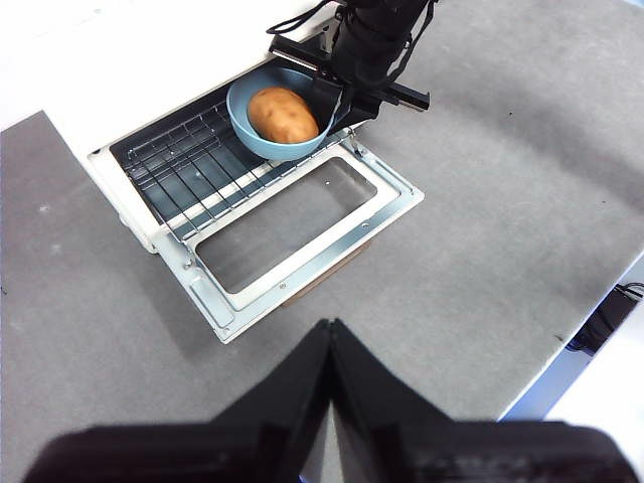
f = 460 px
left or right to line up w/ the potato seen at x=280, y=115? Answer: left
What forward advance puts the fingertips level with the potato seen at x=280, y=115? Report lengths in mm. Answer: 426 millimeters
